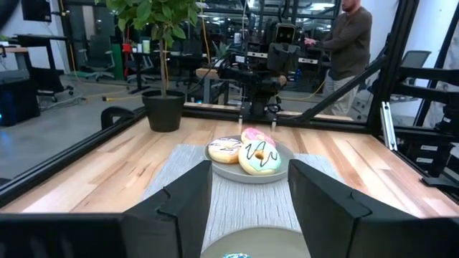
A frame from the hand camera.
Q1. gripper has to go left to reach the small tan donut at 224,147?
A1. Yes

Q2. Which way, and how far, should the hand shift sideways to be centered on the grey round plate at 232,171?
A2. About 0.010 m left, I think.

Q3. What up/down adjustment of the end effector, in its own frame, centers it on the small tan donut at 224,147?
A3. It's 0.146 m down in the gripper's frame.

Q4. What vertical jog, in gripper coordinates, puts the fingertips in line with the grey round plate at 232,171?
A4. Shift 0.159 m down.

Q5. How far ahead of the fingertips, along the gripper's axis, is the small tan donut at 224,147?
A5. Roughly 0.355 m.

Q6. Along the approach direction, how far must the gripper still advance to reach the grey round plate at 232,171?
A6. I'd say 0.279 m.

